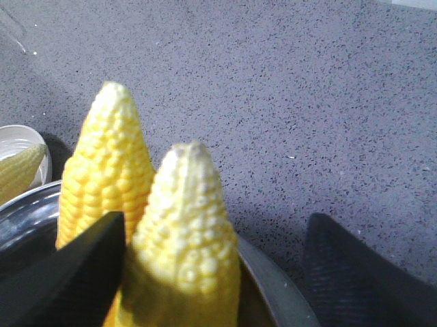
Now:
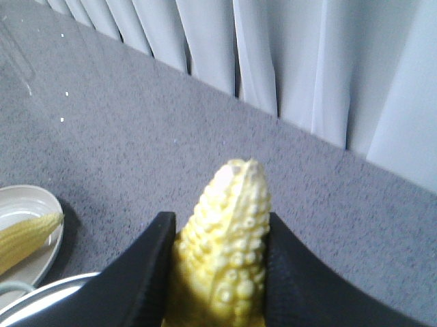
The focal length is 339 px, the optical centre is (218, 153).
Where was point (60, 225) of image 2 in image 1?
[45, 157]
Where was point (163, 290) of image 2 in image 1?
on the gripper
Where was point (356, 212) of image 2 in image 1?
[383, 67]
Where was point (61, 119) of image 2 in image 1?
[34, 53]
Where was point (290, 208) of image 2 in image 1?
[301, 84]
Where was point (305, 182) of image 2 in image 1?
[316, 50]
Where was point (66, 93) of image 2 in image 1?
[35, 25]
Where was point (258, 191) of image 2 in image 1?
moved
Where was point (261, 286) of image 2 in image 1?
on the gripper
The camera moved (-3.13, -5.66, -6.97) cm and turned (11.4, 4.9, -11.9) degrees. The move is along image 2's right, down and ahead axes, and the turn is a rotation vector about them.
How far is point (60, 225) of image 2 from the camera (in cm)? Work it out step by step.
Same point in image 1: (45, 157)
Lens distortion: small
With the camera's turn undone = (45, 157) rotated by (-11.4, -4.9, 11.9) degrees = (0, 185)
Disparity in x = 0 - 60 = -60 px
Pixels from centre = 0 - 218 = -218 px
Depth = (focal length × move right - pixels from centre × move ahead) / disparity = (339 × (-3.13) - (-218) × (-6.97)) / (-60) = (-1061.07 - 1519.46) / (-60) = -2580.53 / (-60) = 43.0 cm
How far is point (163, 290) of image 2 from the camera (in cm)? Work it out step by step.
Same point in image 1: it moves with the camera, so can't triangulate
Depth ≈ 7.1 cm
